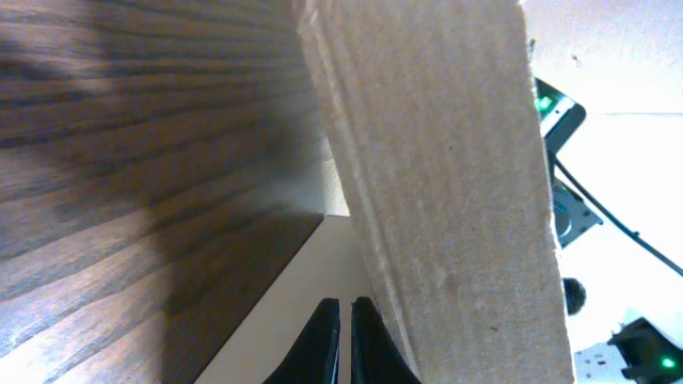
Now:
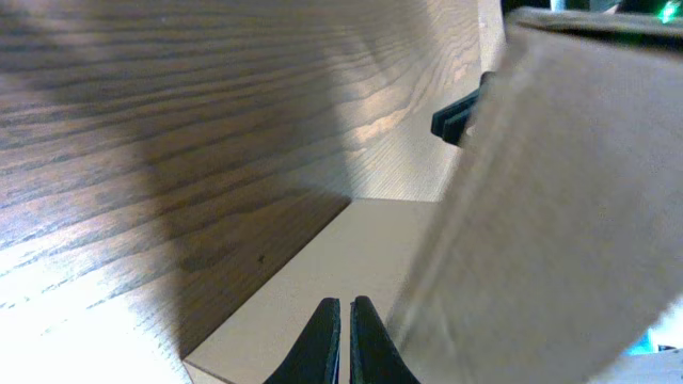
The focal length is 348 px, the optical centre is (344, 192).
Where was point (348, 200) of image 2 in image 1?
[320, 217]
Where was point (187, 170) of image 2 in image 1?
[177, 173]
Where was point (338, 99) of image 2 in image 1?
[317, 104]
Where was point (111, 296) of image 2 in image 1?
[67, 367]
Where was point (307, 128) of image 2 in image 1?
[292, 132]
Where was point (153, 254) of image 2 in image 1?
[129, 295]
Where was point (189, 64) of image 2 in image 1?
[190, 31]
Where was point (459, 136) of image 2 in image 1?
hidden
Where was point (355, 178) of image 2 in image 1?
[325, 192]
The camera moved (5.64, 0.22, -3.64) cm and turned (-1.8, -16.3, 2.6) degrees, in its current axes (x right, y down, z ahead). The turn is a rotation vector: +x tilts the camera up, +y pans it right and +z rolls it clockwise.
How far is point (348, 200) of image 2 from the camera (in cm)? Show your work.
Same point in image 1: (320, 217)
Lens distortion: small
Corrected for the turn = (320, 217) rotated by (1.8, 16.3, -2.6) degrees = (421, 205)
Disparity in x = 421 - 348 = 73 px
Pixels from centre = 421 - 344 = 77 px
Depth = (focal length * move right - pixels from centre * move ahead) / disparity = (348 * 5.64 - 77 * (-3.64)) / 73 = (1962.72 - (-280.28)) / 73 = 2243 / 73 = 30.7 cm
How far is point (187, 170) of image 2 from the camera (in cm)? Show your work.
Same point in image 1: (177, 173)
Lens distortion: small
Corrected for the turn = (177, 173) rotated by (1.8, 16.3, -2.6) degrees = (286, 169)
Disparity in x = 286 - 187 = 99 px
Pixels from centre = 286 - 344 = -58 px
Depth = (focal length * move right - pixels from centre * move ahead) / disparity = (348 * 5.64 - (-58) * (-3.64)) / 99 = (1962.72 - 211.12) / 99 = 1751.6 / 99 = 17.7 cm
